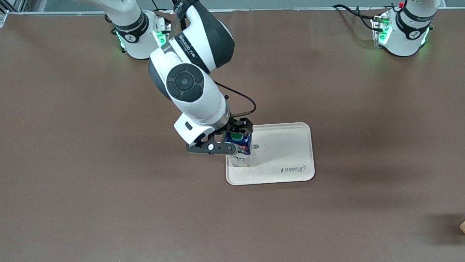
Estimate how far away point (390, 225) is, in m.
1.035
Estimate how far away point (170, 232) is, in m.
1.046
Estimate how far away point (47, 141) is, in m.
1.166
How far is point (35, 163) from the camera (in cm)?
113.7
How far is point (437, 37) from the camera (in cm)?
129.0
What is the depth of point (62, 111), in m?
1.208
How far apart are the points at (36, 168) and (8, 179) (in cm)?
9.3
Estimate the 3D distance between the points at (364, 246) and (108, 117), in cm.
102.1
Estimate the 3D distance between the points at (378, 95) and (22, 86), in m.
1.380
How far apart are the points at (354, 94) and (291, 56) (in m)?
0.290
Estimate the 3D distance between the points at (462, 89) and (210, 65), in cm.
102.3
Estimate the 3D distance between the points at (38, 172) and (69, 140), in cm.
14.6
